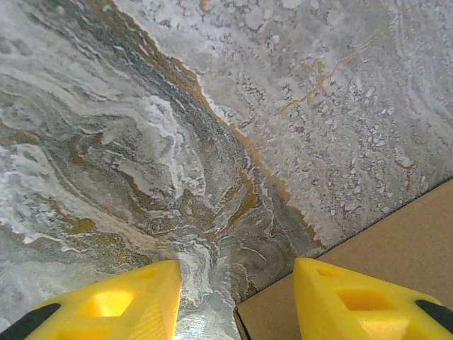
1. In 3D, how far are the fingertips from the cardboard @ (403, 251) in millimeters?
Roughly 67 millimetres
